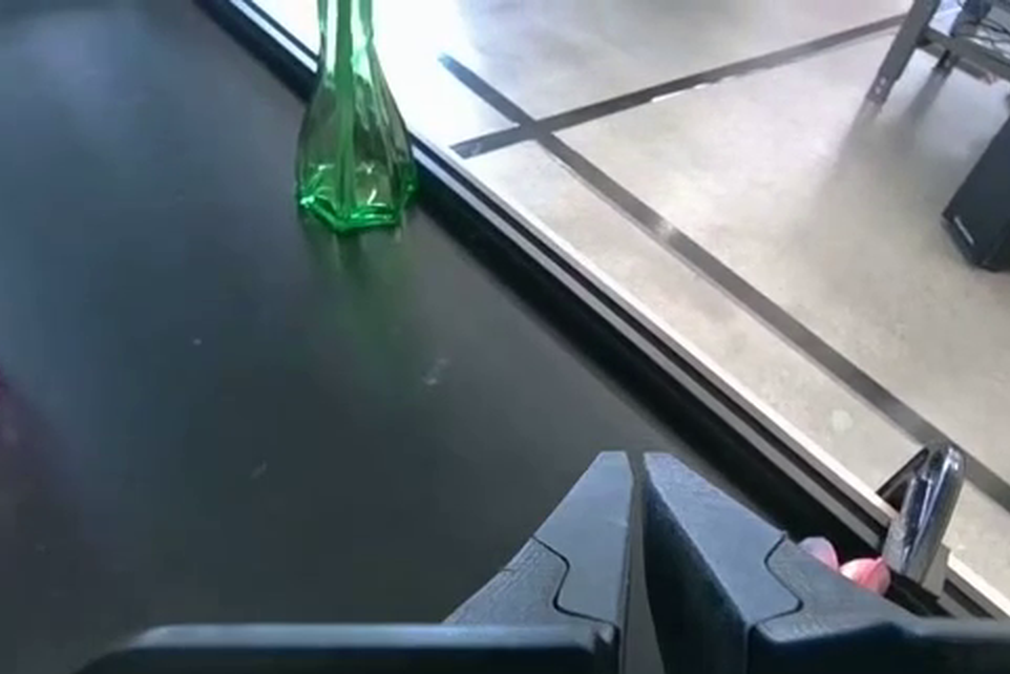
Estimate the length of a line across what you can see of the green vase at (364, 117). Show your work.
True size: about 4.9 cm
Endpoints: (303, 117), (402, 117)
Size in the image = 402 - 303 = 99 px
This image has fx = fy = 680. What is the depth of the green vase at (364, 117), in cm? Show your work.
Distance from the camera = focal length * true size / size in the image = 680 * 4.9 / 99 = 33.7 cm
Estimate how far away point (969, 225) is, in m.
1.989
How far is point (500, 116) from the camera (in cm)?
202.5
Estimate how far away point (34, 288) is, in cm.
30.0
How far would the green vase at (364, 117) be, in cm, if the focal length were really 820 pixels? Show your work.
Distance from the camera = focal length * true size / size in the image = 820 * 4.9 / 99 = 40.6 cm
